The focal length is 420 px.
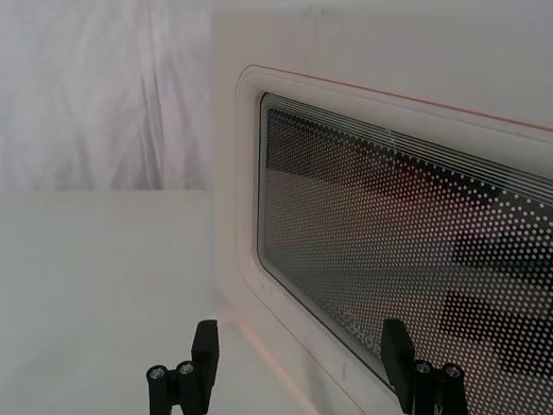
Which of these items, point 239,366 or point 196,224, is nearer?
point 239,366

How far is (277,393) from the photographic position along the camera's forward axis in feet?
0.99

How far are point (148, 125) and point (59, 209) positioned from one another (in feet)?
0.60

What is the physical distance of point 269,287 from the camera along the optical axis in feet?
0.99

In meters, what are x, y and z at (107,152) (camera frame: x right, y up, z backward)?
(-0.268, 0.088, -0.663)

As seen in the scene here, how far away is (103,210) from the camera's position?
0.56 meters

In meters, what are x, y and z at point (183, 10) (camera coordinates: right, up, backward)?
(-0.135, 0.286, -0.594)

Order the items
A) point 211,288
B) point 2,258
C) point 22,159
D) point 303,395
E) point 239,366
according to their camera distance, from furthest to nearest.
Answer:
point 22,159
point 2,258
point 211,288
point 239,366
point 303,395

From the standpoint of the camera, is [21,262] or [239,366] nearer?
[239,366]

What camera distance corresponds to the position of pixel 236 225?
1.057 feet

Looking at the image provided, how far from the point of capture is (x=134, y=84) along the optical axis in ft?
2.06

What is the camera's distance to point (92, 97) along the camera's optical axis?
0.63m

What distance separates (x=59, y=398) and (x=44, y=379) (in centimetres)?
2.6

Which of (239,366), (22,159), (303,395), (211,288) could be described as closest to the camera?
(303,395)

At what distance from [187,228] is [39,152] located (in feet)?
1.03

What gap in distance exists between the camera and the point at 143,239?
0.50 meters

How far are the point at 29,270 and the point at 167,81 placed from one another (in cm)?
33.4

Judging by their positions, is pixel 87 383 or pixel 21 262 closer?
pixel 87 383

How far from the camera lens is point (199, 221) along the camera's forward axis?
540mm

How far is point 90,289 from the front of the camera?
1.342ft

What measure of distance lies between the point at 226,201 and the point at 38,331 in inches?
7.79

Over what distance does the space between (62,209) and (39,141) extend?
157 mm

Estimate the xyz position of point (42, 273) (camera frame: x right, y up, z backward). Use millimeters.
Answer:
(-239, -67, -431)
